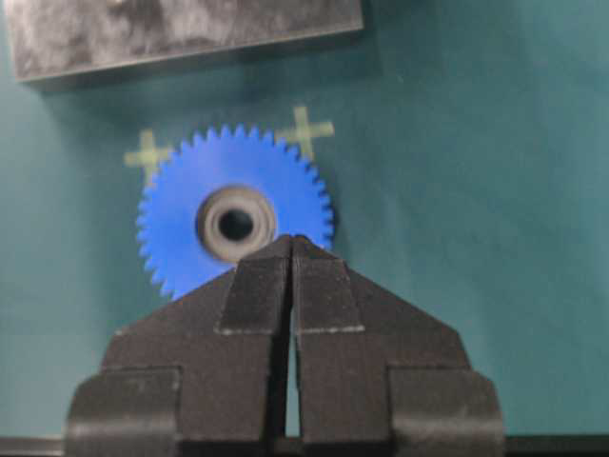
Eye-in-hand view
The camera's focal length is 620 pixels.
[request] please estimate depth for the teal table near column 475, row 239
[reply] Its depth is about 28.3cm.
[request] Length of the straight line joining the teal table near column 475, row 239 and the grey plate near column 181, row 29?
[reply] 15.9cm or so.
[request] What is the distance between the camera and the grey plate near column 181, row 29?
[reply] 26.0cm from the camera.
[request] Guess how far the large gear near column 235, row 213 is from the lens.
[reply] 27.3cm from the camera.
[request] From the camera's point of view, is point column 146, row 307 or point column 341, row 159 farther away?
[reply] Point column 341, row 159 is the more distant one.
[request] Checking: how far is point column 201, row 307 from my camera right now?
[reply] 10.5cm from the camera.
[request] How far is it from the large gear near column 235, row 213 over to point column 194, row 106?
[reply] approx 5.4cm
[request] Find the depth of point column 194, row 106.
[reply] I'd say 28.3cm.
